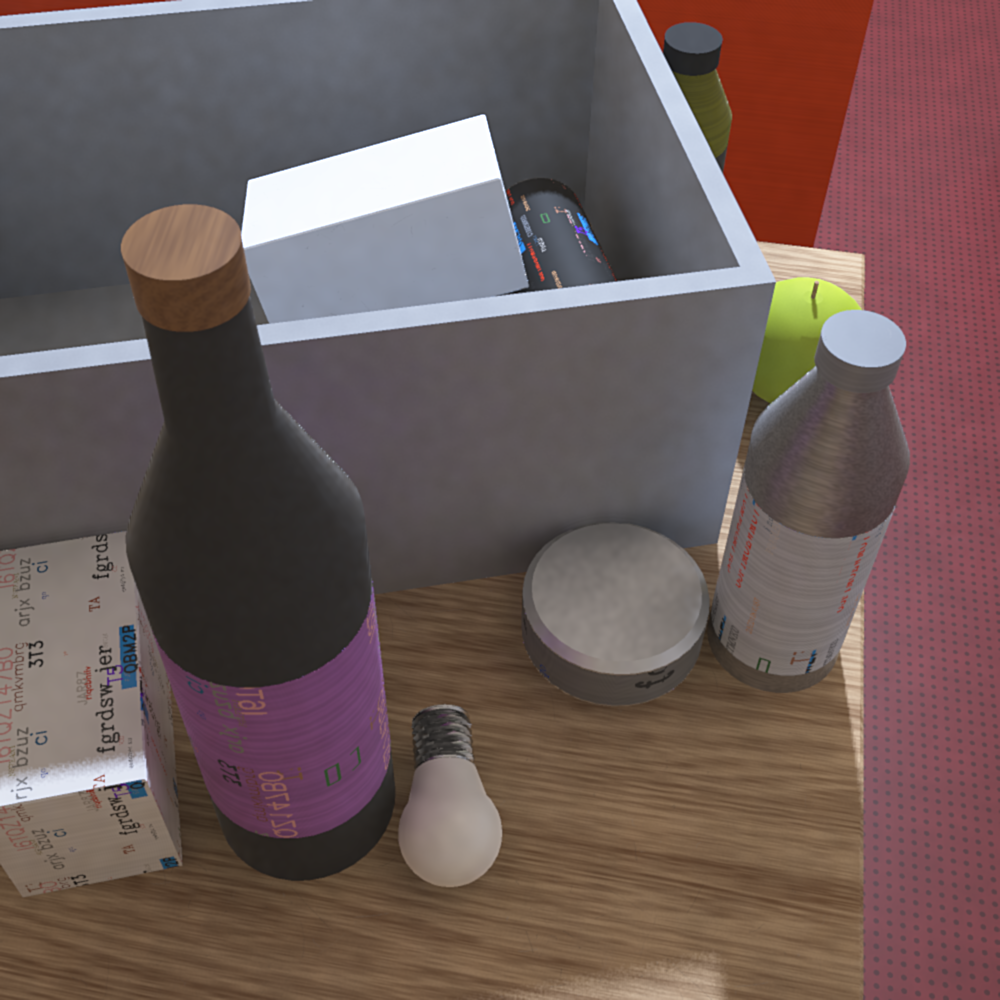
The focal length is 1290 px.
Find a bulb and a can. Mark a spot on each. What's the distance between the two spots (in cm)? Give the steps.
Bulb: pixel (447, 803), depth: about 51.0 cm
Can: pixel (614, 613), depth: about 57.8 cm
Difference across the image: about 10.0 cm
Depth difference = 57.8 - 51.0 = 6.8 cm
Total distance = sqrt(difference across the image^2 + depth difference^2) = sqrt(10.0^2 + 6.8^2) = 12.1 cm
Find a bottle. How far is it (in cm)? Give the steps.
Position in the image: (812, 510)
Edge pixels: (742, 473), (886, 527)
Size in pixels = sqrt((886 - 742)^2 + (527 - 473)^2) = 154 px
Physical size: about 6.0 cm
Distance from the camera = focal length * physical size / size in pixels = 1290 * 6.0 / 154 = 50.3 cm
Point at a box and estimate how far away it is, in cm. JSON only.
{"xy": [384, 228], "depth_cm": 58.4}
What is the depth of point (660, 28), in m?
1.065
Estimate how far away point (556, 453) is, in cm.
57.2
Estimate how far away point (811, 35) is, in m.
1.046
